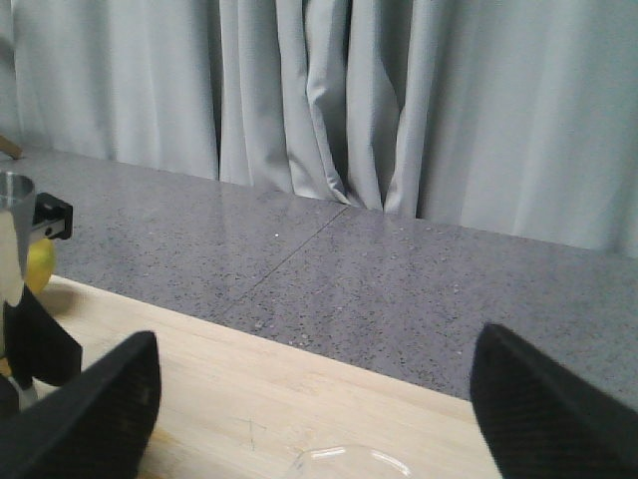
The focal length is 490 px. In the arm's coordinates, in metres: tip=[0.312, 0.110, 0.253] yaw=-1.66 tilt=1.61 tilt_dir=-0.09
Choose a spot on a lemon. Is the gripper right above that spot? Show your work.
Lemon: at (41, 261)
Spot straight below the gripper: below the image
Error right in the image ≈ -0.180 m
Error up in the image ≈ 0.197 m
Image right, in the arm's axes = (cos(yaw), sin(yaw)) = (cos(-1.66), sin(-1.66)) = (-0.089, -0.996)
Image up, in the arm's axes = (-sin(yaw), cos(yaw)) = (0.996, -0.089)
Move = error right × image right + error up × image up = -0.180 × (-0.089, -0.996) + 0.197 × (0.996, -0.089) = (0.212, 0.162) m
Goal = tip + move = (0.312, 0.110) + (0.212, 0.162) = (0.524, 0.272) m
Length of the move = √(0.212² + 0.162²) = 0.267 m
Lined up (within 0.02 m)? 0.267 ≥ 0.02, so no
